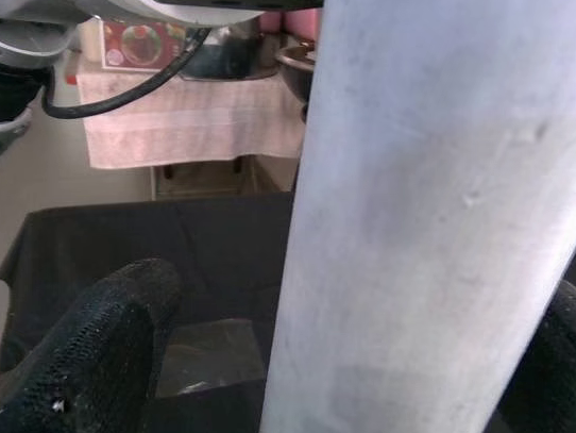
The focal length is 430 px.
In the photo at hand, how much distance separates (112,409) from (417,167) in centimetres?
5.6

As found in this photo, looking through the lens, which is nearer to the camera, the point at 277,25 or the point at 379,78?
the point at 379,78

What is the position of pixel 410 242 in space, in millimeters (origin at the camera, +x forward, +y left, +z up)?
(55, -16, -3)

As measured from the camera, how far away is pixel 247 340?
32.8cm

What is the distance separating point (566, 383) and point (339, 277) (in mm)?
41

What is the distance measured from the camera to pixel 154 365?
77mm

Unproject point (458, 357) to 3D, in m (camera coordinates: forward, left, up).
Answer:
(0.060, -0.024, -0.020)

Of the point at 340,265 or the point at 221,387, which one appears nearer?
the point at 340,265

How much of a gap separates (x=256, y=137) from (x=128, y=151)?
243 mm

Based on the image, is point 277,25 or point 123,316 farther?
point 277,25

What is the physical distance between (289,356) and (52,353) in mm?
37

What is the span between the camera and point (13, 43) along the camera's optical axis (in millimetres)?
200

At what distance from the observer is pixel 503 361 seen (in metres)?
0.062

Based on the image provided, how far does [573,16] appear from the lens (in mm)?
47

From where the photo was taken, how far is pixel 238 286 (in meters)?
0.385

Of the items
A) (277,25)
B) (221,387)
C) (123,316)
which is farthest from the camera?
(277,25)

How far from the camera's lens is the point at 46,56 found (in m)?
0.214

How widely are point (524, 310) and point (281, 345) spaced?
0.132 ft

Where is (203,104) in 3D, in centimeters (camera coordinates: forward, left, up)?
(79.5, 15.6, 20.6)

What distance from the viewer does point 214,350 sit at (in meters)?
0.315

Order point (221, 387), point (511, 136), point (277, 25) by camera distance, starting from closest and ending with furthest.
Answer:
point (511, 136)
point (221, 387)
point (277, 25)

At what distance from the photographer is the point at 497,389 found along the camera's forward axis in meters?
0.065

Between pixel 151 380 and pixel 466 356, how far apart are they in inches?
2.07
